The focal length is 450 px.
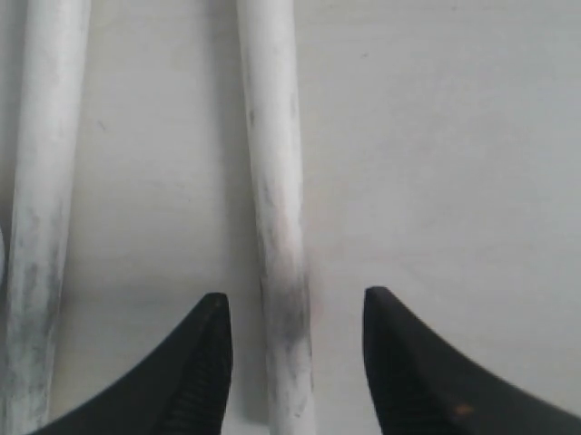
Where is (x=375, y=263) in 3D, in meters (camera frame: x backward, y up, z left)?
(-0.138, -0.020, -0.027)

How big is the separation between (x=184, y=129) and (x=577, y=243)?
0.404 feet

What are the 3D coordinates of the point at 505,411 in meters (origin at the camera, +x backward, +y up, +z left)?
(-0.064, -0.030, -0.031)

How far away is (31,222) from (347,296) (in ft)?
0.310

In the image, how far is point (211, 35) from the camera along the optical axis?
126 millimetres

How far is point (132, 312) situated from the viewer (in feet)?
0.466

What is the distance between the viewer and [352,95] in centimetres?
12.9

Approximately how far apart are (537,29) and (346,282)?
0.090 meters

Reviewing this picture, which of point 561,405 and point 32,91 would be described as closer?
point 32,91

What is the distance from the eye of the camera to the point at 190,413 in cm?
7.9

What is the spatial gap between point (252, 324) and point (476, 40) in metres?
0.107

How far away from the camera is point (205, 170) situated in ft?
0.437

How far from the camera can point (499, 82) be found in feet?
0.420

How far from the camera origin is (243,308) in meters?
0.142

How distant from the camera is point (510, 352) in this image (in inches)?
5.64

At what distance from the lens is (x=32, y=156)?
12.4cm

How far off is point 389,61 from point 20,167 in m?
0.107

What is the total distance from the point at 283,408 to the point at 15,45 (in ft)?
0.430

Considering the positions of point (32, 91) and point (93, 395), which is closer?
point (32, 91)

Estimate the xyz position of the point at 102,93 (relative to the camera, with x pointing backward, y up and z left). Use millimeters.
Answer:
(-129, 30, 53)
